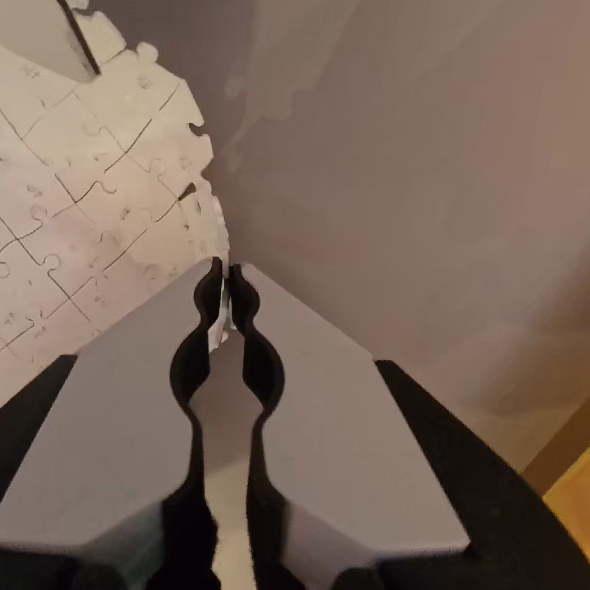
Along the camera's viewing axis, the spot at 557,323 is 0.167 m out.
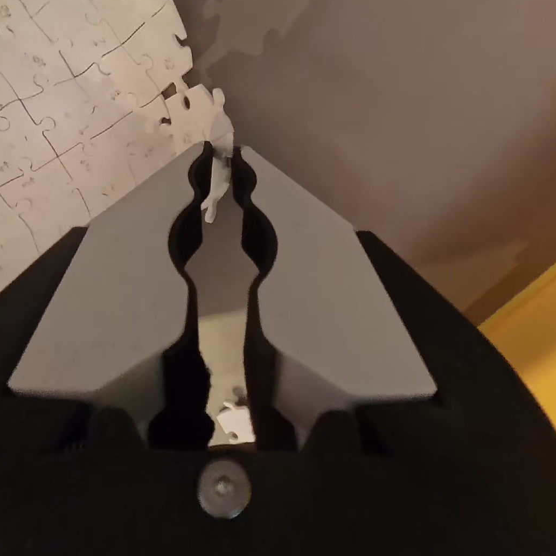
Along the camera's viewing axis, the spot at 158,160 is 0.163 m out.
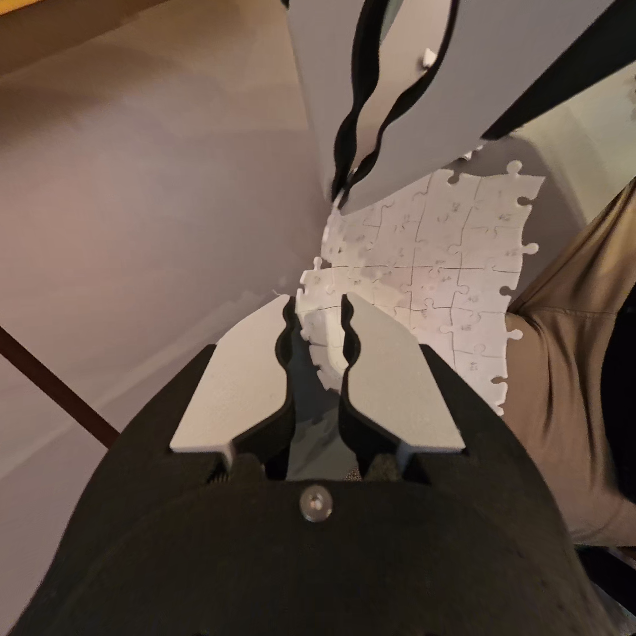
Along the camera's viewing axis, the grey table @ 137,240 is 0.134 m out.
